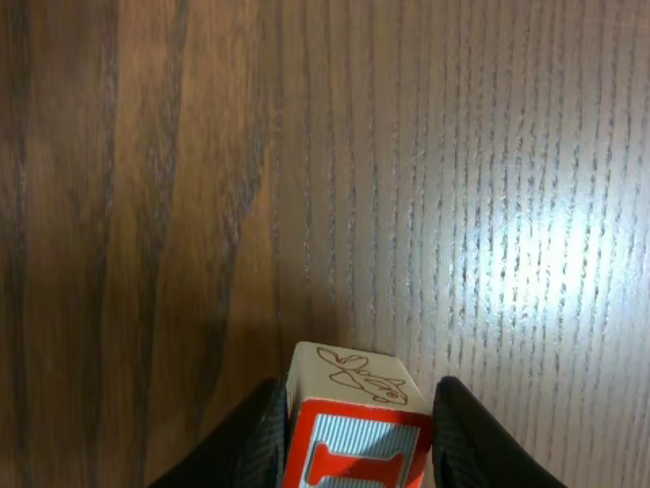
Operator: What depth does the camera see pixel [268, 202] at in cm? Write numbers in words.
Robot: Eleven centimetres
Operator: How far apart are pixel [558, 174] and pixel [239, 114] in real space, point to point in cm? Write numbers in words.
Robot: Nine centimetres
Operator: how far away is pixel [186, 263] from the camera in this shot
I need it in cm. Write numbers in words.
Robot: Eleven centimetres
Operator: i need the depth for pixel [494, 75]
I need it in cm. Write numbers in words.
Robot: Eleven centimetres
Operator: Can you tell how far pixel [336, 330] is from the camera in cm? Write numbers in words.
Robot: Twelve centimetres
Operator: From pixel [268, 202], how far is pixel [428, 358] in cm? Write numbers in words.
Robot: Six centimetres
